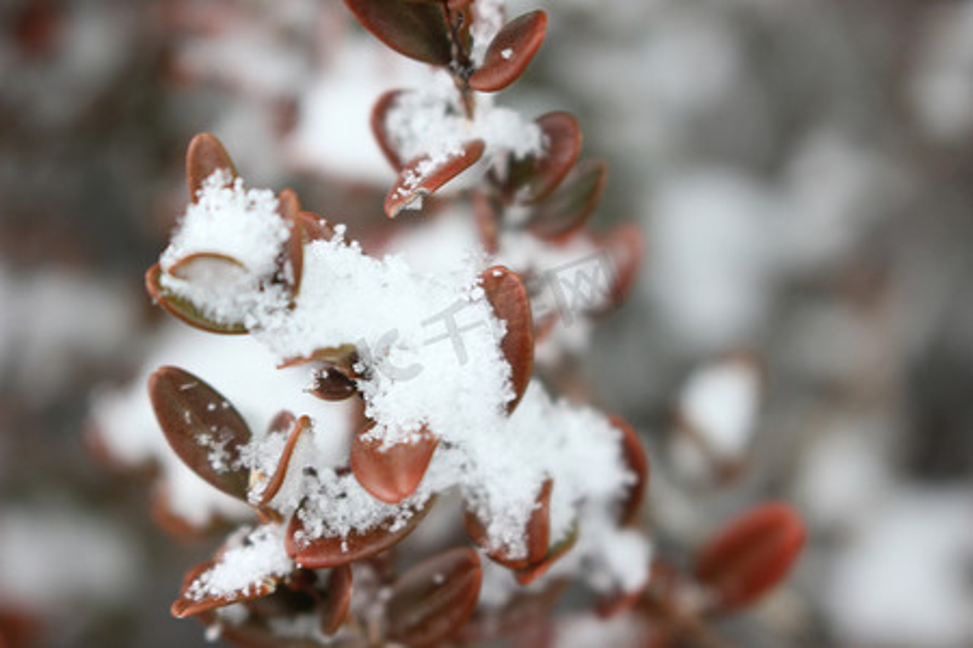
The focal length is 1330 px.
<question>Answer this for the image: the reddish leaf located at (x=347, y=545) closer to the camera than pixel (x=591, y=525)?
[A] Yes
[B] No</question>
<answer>A</answer>
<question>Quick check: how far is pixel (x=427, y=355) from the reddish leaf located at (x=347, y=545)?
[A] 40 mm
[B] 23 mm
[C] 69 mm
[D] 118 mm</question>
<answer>B</answer>
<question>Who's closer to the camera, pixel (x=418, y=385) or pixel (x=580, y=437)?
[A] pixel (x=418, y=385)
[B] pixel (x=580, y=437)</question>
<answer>A</answer>
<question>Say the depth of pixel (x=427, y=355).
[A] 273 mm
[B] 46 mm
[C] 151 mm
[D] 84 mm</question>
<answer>C</answer>
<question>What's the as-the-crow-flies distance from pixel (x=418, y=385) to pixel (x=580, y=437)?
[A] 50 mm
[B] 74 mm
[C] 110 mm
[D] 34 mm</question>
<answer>D</answer>
